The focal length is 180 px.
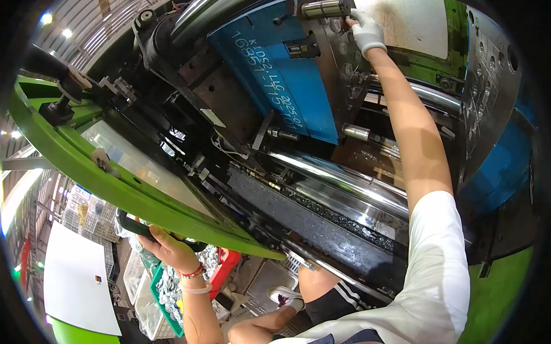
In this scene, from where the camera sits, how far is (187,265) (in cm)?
24.1

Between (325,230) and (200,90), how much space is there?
1.614 ft

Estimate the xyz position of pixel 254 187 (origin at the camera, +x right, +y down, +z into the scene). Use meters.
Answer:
(-0.080, 0.059, 0.687)

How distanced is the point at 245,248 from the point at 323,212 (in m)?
0.29

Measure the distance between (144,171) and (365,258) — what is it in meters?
1.15

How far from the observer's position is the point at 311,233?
1.667 feet

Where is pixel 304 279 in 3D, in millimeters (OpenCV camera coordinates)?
(86, 313, 450)

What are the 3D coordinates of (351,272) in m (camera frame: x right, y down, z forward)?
(0.209, 0.272, 0.398)

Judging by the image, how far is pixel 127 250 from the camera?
186.3cm

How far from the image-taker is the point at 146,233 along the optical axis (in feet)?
0.69

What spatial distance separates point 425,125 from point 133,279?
1.85 meters

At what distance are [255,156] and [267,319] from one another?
2.116 ft

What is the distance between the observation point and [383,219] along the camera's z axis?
41.8 centimetres

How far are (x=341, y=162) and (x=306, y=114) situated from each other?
519mm

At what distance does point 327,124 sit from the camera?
381mm

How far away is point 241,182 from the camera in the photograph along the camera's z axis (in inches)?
28.81

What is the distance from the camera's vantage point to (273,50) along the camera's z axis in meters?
0.26

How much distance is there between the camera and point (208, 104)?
0.35 metres
